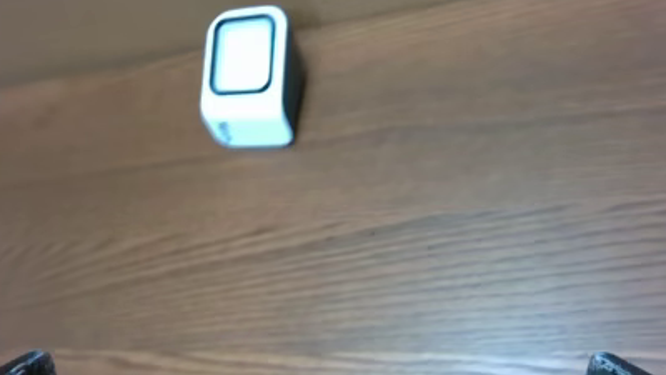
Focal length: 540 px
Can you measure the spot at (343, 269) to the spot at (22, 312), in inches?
Around 14.2 in, point to point.
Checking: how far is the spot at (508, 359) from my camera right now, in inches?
The spot at (508, 359) sits about 16.2 in away.
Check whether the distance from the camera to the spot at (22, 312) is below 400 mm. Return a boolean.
False
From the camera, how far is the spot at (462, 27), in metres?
Its depth is about 0.575 m.
